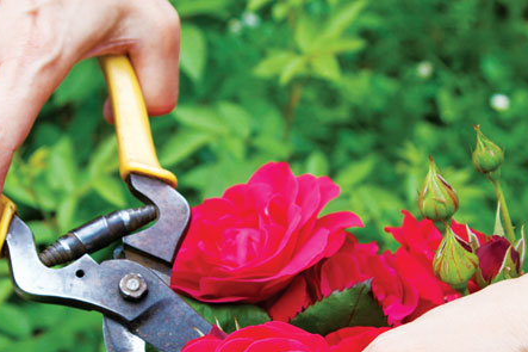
Does the yellow shear grip at (131,121) surpass 2.7 cm in width? Answer in JSON.
=> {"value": false}
Find the real distance, not the image one, between the yellow shear grip at (131,121) and the pruning shears at (116,277). Use cm. Roughly is fine. Answer in JSON.
=> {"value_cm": 8}
